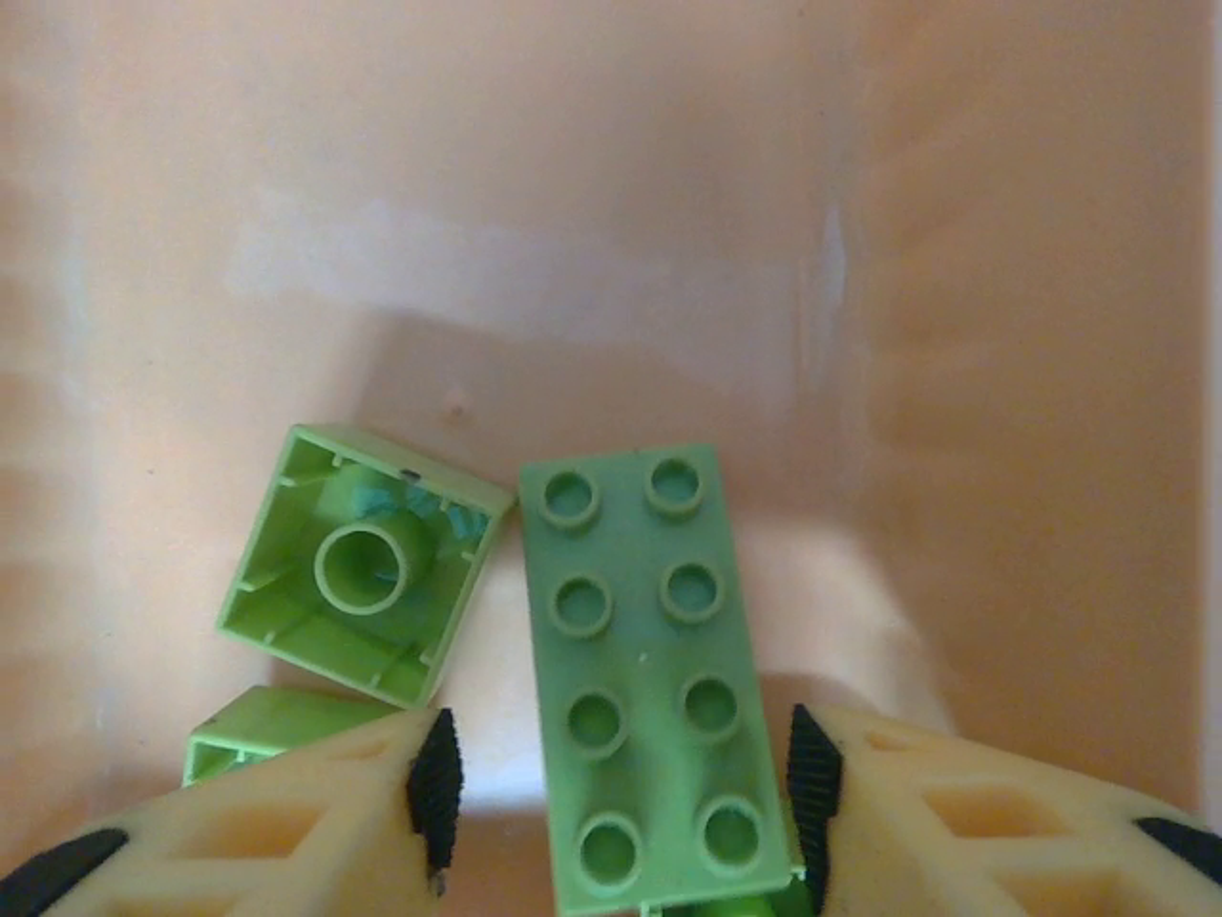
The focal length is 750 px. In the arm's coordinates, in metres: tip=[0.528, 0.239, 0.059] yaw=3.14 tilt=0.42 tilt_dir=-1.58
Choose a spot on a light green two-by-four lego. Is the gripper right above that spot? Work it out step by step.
Light green two-by-four lego: at (642, 669)
Where the gripper would land: (625, 725)
Offset right in the picture ≈ 0.003 m
Offset up in the picture ≈ 0.007 m
Picture right, in the arm's axes = (cos(yaw), sin(yaw)) = (cos(3.14), sin(3.14)) = (-1.000, 0.002)
Picture up, in the arm's axes = (-sin(yaw), cos(yaw)) = (-0.002, -1.000)
Move = offset right * picture right + offset up * picture up = 0.003 * (-1.000, 0.002) + 0.007 * (-0.002, -1.000) = (-0.003, -0.007) m
New position = tip + move = (0.528, 0.239) + (-0.003, -0.007) = (0.525, 0.232) m
Length of the move = sqrt((-0.003)^2 + (-0.007)^2) = 0.008 m
Lined up (within 0.02 m)? 0.008 < 0.02, so yes
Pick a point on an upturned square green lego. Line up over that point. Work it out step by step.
Upturned square green lego: at (363, 566)
Where the gripper would land: (625, 725)
Offset right in the picture ≈ -0.039 m
Offset up in the picture ≈ 0.020 m
Picture right, in the arm's axes = (cos(yaw), sin(yaw)) = (cos(3.14), sin(3.14)) = (-1.000, 0.002)
Picture up, in the arm's axes = (-sin(yaw), cos(yaw)) = (-0.002, -1.000)
Move = offset right * picture right + offset up * picture up = -0.039 * (-1.000, 0.002) + 0.020 * (-0.002, -1.000) = (0.039, -0.020) m
New position = tip + move = (0.528, 0.239) + (0.039, -0.020) = (0.567, 0.219) m
Length of the move = sqrt(0.039^2 + (-0.020)^2) = 0.044 m
Already lined up (within 0.02 m)? 0.044 >= 0.02, so no
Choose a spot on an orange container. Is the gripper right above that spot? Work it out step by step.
Orange container: at (573, 230)
Where the gripper would land: (625, 725)
Offset right in the picture ≈ -0.007 m
Offset up in the picture ≈ 0.073 m
Picture right, in the arm's axes = (cos(yaw), sin(yaw)) = (cos(3.14), sin(3.14)) = (-1.000, 0.002)
Picture up, in the arm's axes = (-sin(yaw), cos(yaw)) = (-0.002, -1.000)
Move = offset right * picture right + offset up * picture up = -0.007 * (-1.000, 0.002) + 0.073 * (-0.002, -1.000) = (0.007, -0.073) m
New position = tip + move = (0.528, 0.239) + (0.007, -0.073) = (0.535, 0.166) m
Length of the move = sqrt(0.007^2 + (-0.073)^2) = 0.073 m
Lined up (within 0.02 m)? 0.073 >= 0.02, so no
